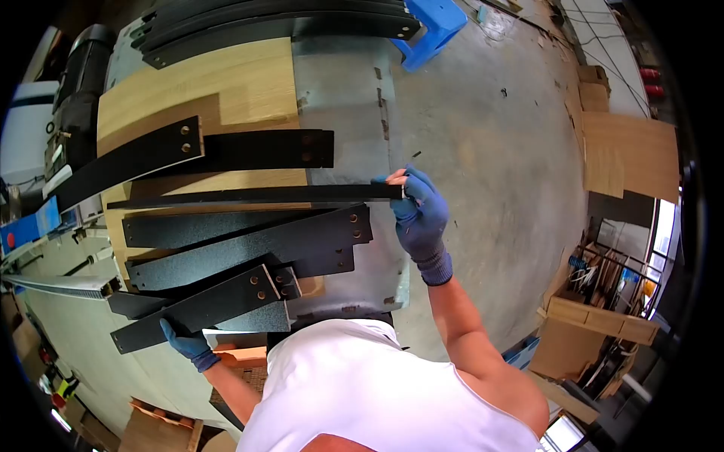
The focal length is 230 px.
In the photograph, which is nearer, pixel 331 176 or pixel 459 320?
pixel 459 320

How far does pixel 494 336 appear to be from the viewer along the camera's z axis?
1.999 m

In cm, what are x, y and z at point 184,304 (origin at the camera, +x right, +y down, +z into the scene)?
(-34.2, 17.8, 38.0)

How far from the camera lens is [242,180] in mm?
426

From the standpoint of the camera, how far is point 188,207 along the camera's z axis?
1.382 ft

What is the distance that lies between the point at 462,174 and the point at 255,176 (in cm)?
141.3

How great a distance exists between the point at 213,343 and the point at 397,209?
171.0cm

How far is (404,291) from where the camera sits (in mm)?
570

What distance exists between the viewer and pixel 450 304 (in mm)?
333

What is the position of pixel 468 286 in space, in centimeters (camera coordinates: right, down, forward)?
(100.8, 54.4, 165.5)

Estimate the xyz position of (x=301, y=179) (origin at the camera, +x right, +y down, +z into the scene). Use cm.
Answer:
(-8.9, -8.1, 45.6)

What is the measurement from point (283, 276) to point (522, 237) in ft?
7.519

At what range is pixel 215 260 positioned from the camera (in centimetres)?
41.7

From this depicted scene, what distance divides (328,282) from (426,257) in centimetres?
28.2

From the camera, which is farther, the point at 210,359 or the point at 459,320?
the point at 210,359

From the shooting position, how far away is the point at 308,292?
510mm

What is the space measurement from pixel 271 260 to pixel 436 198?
31.9cm

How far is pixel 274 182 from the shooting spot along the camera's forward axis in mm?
441

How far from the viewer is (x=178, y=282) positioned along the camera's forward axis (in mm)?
407

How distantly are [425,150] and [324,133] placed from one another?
1089mm
